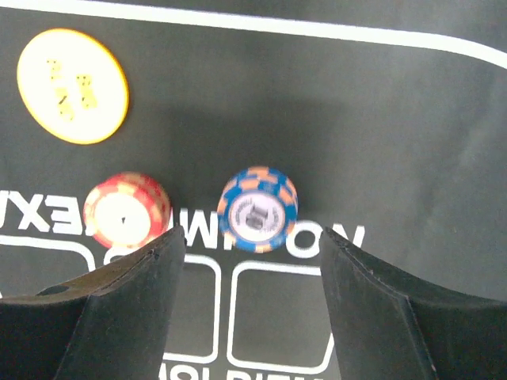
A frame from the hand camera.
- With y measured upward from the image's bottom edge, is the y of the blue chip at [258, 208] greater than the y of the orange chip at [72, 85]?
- no
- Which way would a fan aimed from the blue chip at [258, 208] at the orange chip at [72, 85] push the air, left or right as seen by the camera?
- left
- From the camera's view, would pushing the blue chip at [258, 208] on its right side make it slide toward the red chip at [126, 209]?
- yes
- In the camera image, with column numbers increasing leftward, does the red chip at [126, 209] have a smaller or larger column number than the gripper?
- larger
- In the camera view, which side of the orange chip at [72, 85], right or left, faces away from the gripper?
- left
